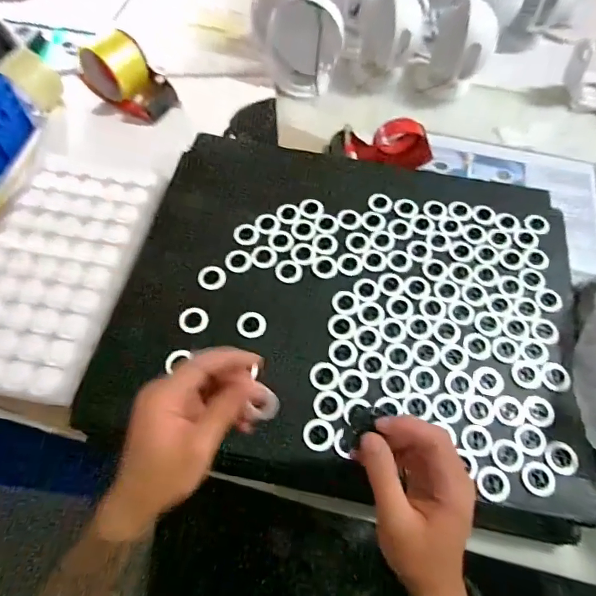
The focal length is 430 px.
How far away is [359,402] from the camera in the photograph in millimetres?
417

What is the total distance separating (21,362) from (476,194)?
0.578 m

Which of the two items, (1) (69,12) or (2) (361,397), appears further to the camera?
(1) (69,12)

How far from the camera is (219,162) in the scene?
57.9 centimetres

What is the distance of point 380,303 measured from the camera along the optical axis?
1.534ft

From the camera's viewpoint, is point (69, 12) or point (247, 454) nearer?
point (247, 454)

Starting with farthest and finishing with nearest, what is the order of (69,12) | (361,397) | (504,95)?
1. (69,12)
2. (504,95)
3. (361,397)

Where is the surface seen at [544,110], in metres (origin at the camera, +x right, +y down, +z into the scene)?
(0.411, -0.313, 0.717)

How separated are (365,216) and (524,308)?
0.206 metres

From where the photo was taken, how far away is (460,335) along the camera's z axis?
454mm

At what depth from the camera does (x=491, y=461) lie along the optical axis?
0.396 meters

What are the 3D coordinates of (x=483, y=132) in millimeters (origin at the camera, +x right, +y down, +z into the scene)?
(302, -269, 700)

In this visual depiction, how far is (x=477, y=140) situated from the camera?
0.693 meters

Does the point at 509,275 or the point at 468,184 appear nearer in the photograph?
the point at 509,275

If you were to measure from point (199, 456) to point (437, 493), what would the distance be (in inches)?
6.83

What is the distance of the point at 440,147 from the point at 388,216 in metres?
0.247

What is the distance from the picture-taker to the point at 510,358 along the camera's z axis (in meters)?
0.445

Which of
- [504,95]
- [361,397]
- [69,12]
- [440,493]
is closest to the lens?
[440,493]

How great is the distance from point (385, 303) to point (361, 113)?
0.391m

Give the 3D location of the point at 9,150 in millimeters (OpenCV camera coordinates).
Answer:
(-435, -222, 647)

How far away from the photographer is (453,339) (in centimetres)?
45.2

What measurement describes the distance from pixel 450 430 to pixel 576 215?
1.349 feet

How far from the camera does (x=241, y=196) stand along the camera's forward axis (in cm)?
54.9
